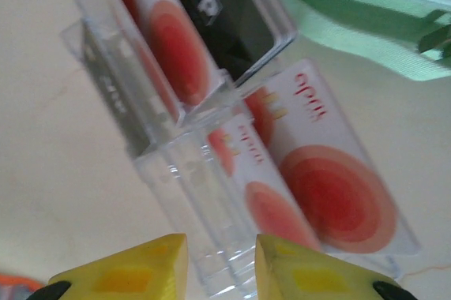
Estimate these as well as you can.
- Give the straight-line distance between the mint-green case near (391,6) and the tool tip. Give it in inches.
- Around 5.7 inches, I'd say.
